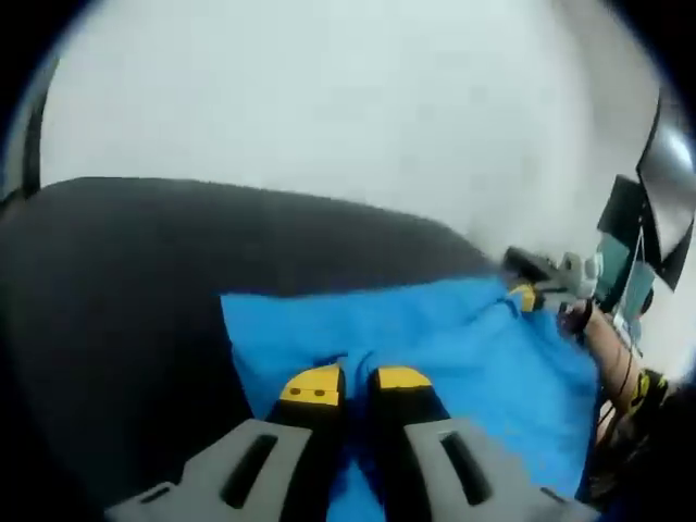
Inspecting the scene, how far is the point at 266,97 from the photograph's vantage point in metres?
0.327

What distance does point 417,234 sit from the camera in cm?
49.0

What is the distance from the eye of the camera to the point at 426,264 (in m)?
0.360

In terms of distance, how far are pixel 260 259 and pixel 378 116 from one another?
41.6 centimetres

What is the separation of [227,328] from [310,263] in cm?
13.4

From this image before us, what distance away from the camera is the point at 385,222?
482mm

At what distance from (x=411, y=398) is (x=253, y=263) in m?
0.189

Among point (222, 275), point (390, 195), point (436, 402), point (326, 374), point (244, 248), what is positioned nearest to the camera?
point (436, 402)

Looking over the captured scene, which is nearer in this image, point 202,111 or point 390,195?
point 202,111

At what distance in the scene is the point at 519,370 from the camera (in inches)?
7.29

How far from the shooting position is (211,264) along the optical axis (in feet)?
0.611

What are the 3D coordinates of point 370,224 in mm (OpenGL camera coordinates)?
(33, 70, -429)

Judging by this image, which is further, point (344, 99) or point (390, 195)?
point (390, 195)

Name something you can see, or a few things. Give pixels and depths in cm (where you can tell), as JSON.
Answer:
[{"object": "cloth", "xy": [435, 337], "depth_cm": 18.6}, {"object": "dark grey table", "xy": [131, 283]}]

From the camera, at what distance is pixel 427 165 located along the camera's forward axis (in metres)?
0.571

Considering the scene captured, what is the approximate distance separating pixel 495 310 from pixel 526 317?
0.090m

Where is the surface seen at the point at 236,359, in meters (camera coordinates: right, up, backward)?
(-0.068, -0.057, -0.114)

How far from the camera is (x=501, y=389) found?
156mm
